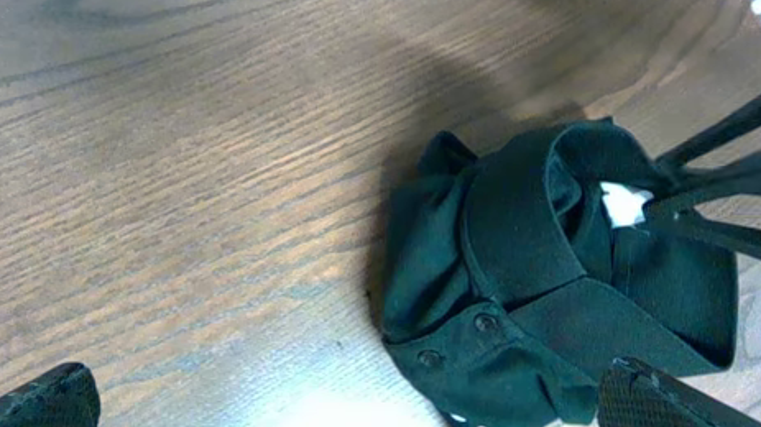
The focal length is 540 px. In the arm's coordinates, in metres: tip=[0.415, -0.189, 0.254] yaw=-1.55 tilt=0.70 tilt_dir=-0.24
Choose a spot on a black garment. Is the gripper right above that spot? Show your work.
Black garment: pixel (533, 294)
Where the gripper would land: (260, 333)
Gap right in the image ≈ 0.131 m
Gap up in the image ≈ 0.023 m
Image right, in the arm's axes = (cos(yaw), sin(yaw)) = (cos(-1.55), sin(-1.55)) = (0.021, -1.000)
Image up, in the arm's axes = (-sin(yaw), cos(yaw)) = (1.000, 0.021)
Move = gap right * image right + gap up * image up = 0.131 * (0.021, -1.000) + 0.023 * (1.000, 0.021) = (0.026, -0.131) m
Goal = tip + move = (0.415, -0.189) + (0.026, -0.131) = (0.441, -0.320) m
Distance to move = sqrt(0.026^2 + (-0.131)^2) = 0.134 m
Lined up (within 0.02 m)? 0.134 >= 0.02, so no
